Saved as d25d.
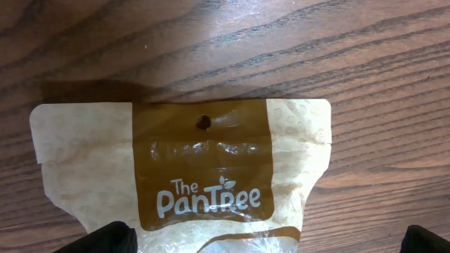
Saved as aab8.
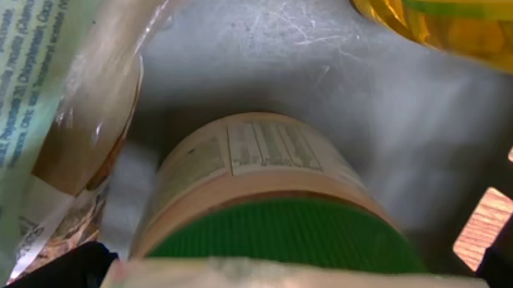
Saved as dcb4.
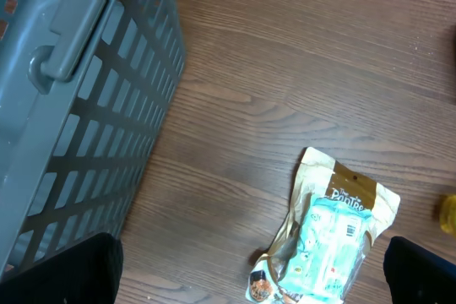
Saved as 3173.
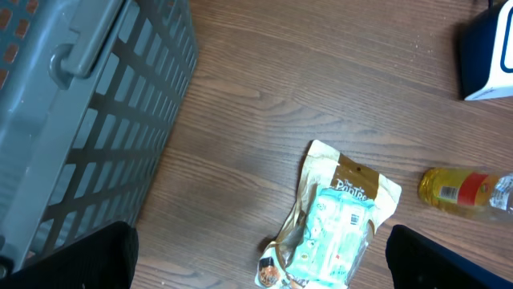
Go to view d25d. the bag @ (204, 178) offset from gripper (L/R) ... 3 centimeters to the left
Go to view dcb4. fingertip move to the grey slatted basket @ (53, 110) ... 10 centimeters to the left / 3 centimeters up / 6 centimeters forward
